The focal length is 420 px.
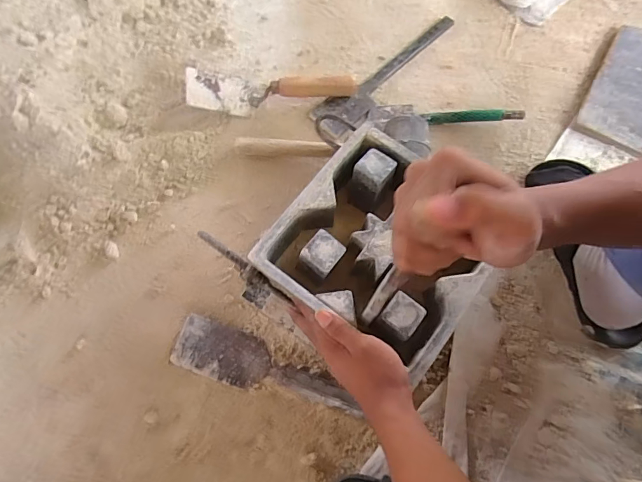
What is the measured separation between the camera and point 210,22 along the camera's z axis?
74.7 cm

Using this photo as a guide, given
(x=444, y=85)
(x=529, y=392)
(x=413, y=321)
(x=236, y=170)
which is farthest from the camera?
(x=444, y=85)

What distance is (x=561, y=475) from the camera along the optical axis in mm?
524

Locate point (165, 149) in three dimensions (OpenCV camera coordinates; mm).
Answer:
(-237, -140, 641)

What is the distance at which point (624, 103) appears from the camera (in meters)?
0.69

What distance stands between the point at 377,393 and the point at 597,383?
354 mm

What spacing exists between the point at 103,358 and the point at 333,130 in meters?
0.47

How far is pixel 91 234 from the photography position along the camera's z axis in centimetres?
60.8

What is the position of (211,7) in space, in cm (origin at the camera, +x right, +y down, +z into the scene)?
(-19.7, -42.1, 76.0)

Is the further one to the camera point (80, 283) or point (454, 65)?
point (454, 65)

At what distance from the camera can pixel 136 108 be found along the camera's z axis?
690mm

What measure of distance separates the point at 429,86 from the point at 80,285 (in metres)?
0.62

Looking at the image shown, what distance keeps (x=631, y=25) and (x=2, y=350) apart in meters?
1.17

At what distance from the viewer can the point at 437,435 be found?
0.54 meters

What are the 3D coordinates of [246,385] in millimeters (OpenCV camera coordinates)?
(-97, 190, 551)

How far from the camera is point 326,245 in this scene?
1.554 ft

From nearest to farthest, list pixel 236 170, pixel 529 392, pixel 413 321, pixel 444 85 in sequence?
pixel 413 321 → pixel 529 392 → pixel 236 170 → pixel 444 85

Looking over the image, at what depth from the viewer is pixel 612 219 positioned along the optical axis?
0.29 meters

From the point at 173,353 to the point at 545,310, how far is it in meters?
0.51

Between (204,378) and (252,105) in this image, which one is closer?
(204,378)

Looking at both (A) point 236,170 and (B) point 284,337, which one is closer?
(B) point 284,337

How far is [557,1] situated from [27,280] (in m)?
0.99

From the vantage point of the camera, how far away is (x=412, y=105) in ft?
2.23
